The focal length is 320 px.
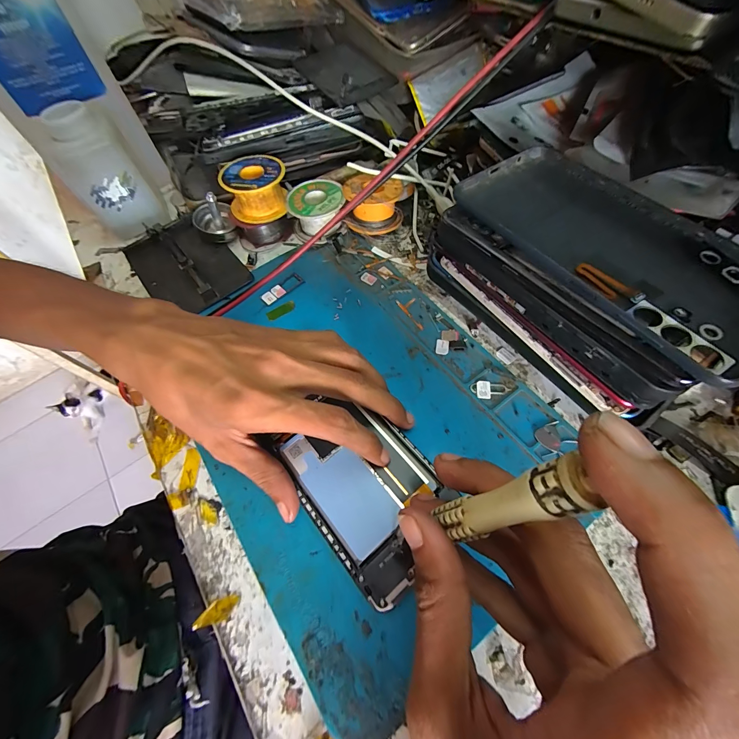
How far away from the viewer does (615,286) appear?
0.15 metres

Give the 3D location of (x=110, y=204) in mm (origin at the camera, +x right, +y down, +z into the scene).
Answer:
(-234, -149, 291)

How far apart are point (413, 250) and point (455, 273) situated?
74 millimetres

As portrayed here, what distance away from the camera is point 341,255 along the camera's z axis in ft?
0.94

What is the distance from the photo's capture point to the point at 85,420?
3.956 ft

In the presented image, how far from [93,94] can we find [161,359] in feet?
1.00

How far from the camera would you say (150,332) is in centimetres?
17.8

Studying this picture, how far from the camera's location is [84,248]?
32.3 centimetres

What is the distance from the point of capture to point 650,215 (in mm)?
172

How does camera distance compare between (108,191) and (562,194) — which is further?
(108,191)

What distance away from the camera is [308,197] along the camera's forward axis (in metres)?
0.29

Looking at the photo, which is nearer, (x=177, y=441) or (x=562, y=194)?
(x=562, y=194)

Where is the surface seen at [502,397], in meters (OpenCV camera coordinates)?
(0.089, 0.019, 0.215)

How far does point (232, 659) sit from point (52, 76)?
17.64 inches

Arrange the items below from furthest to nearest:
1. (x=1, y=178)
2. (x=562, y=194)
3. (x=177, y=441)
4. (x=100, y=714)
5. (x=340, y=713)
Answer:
1. (x=1, y=178)
2. (x=100, y=714)
3. (x=177, y=441)
4. (x=562, y=194)
5. (x=340, y=713)

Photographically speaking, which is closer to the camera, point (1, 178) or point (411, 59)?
point (411, 59)

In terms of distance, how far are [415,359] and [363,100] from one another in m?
0.25

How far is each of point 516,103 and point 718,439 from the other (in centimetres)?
28.5

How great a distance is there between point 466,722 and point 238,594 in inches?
5.13

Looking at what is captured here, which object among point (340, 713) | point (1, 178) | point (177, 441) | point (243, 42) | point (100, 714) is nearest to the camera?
point (340, 713)

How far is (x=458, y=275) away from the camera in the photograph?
224mm

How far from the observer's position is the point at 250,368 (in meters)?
0.16

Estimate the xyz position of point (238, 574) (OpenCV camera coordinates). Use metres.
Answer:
(-0.072, 0.113, 0.177)
